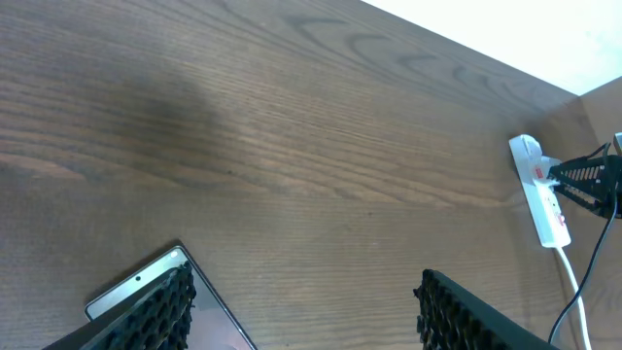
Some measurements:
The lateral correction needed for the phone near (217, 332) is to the left.
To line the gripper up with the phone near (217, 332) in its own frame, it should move 8.0 cm left and 16.2 cm down.
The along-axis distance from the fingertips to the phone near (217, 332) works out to 10.8 cm.
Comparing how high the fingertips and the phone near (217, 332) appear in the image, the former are higher.
